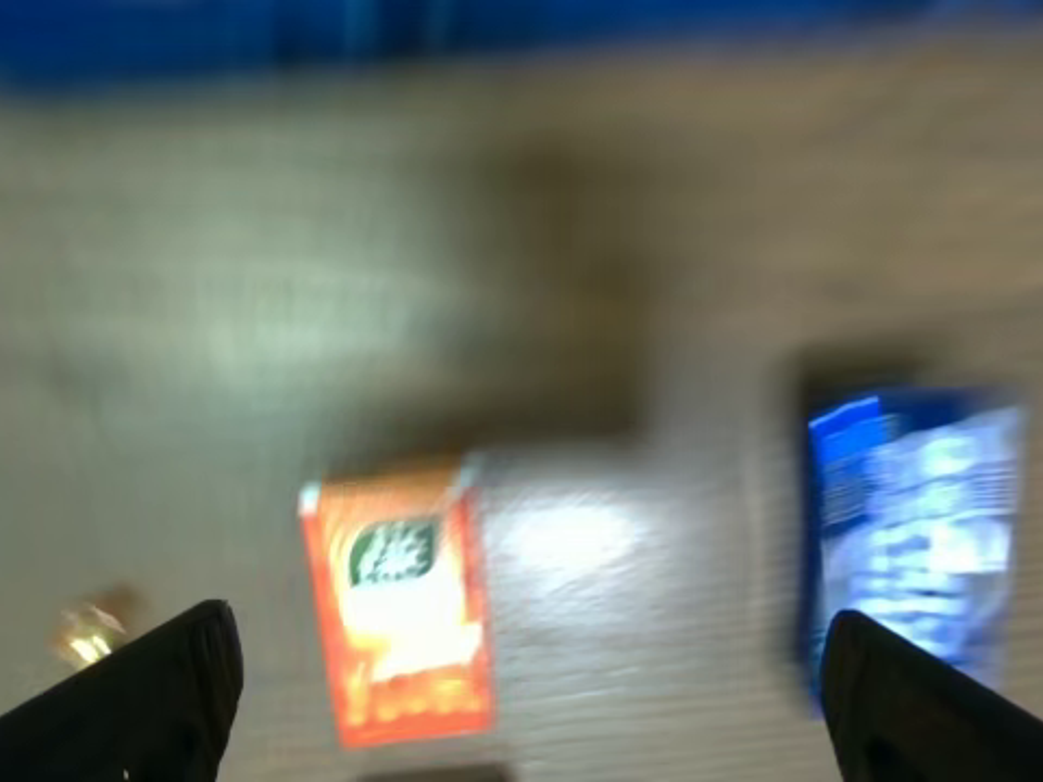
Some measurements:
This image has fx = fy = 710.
Give me the width of the orange packet at column 398, row 598, please.
Options: 1.4 cm | 2.4 cm | 4.1 cm
4.1 cm
How much is the distance from the blue packet at column 913, row 541 to the orange packet at column 398, row 598?
Options: 11.9 cm | 50.8 cm | 24.6 cm | 105.1 cm
11.9 cm
Depth reading at the orange packet at column 398, row 598?
Options: 17.0 cm | 11.1 cm
17.0 cm
